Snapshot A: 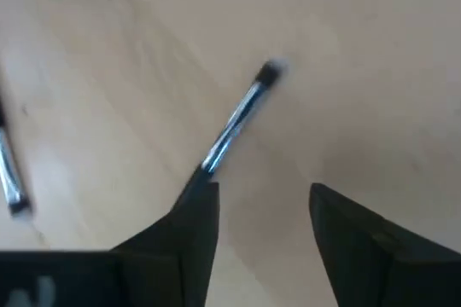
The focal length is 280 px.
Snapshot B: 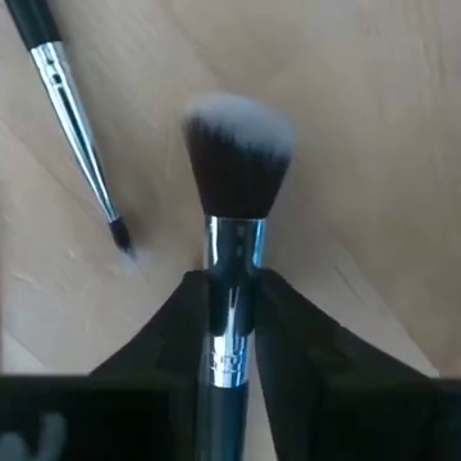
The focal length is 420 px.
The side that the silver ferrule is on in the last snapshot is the left.
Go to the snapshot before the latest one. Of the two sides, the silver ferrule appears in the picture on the left.
